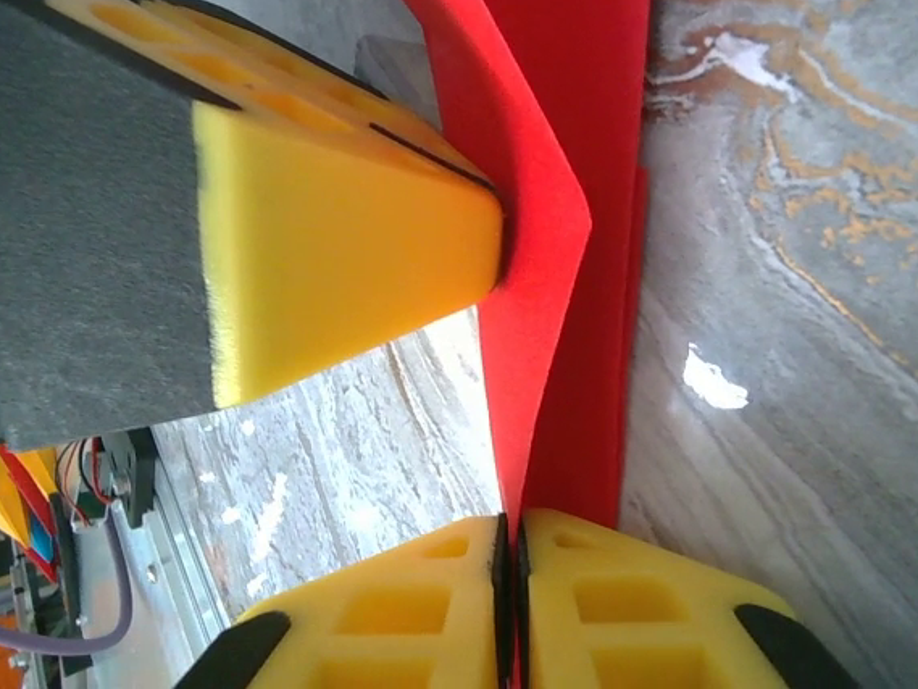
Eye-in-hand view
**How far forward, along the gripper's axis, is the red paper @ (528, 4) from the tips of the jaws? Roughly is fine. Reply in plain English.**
About 2 centimeters along the axis.

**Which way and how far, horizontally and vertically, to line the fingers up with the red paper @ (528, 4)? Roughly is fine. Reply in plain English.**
Move the gripper 0 centimeters to the right and 7 centimeters up.

